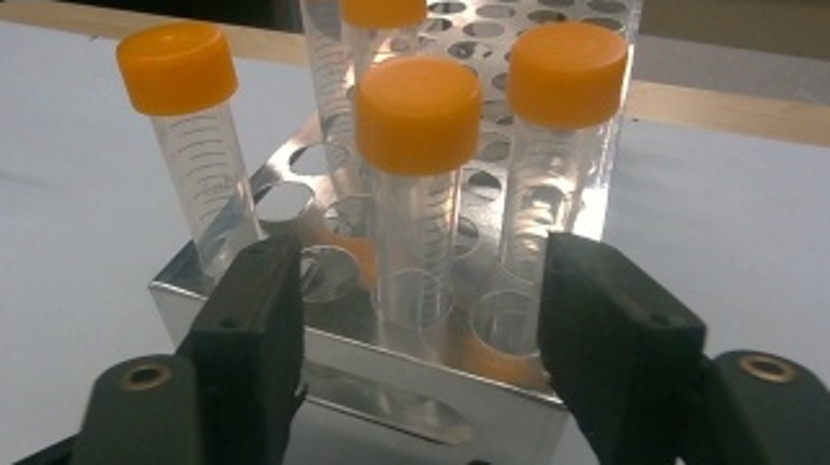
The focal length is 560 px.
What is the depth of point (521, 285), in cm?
13.3
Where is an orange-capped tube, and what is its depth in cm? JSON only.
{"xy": [417, 94], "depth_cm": 8.9}
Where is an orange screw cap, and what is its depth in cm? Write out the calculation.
Location: (174, 60)
Endpoints: (126, 81), (229, 56)
Size in the image = √((229 − 126)² + (81 − 56)²) = 106 px
True size ≈ 2.0 cm
Depth = focal length × true size / size in the image = 560 × 2.0 / 106 = 10.6 cm
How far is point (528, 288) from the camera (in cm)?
13.2
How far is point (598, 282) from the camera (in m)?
0.082
